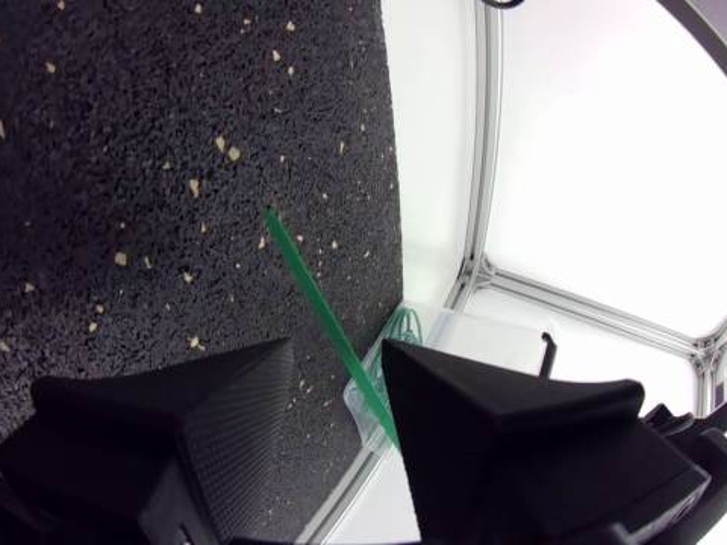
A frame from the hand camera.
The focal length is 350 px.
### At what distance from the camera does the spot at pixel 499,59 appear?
Approximately 443 mm.

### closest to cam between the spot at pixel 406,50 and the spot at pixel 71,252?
The nearer one is the spot at pixel 71,252.

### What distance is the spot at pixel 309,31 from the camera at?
I'd estimate 135 mm.

